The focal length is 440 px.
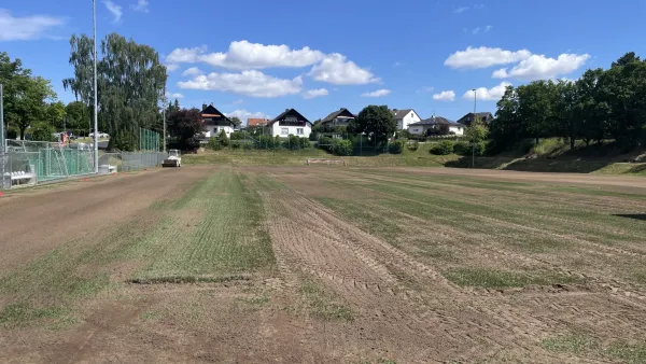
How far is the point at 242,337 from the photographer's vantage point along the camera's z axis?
14.4 feet

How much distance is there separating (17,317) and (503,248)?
7736mm

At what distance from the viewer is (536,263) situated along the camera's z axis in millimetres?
7352

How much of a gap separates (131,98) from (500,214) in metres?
62.1

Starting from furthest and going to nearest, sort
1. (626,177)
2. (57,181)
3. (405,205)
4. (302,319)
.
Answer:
(626,177) → (57,181) → (405,205) → (302,319)

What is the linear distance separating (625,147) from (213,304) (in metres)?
70.9

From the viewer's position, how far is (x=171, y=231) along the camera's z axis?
1005 cm

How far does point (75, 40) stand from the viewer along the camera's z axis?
200 feet

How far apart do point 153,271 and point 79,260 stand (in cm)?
171

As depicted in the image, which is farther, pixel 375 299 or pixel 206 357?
pixel 375 299

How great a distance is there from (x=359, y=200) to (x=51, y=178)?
1916 centimetres

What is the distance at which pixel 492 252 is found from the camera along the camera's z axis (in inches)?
320

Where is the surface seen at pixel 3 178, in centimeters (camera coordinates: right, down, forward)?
(-1463, -17, 2034)

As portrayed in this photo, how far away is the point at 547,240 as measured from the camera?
932cm

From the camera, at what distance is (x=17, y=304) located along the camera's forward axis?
5.23 m

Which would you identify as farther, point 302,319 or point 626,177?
point 626,177

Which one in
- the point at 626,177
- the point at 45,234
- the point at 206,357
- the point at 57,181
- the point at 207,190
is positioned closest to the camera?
the point at 206,357

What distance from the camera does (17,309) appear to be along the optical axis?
16.6ft

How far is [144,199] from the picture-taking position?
16.8 meters

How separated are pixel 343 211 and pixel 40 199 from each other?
37.7 feet

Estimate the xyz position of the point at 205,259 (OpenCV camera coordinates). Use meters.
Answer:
(-1.96, 1.28, 7.38)

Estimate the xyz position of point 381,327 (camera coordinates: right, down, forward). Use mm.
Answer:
(615, 1529, 4652)

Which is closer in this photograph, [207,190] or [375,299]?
[375,299]
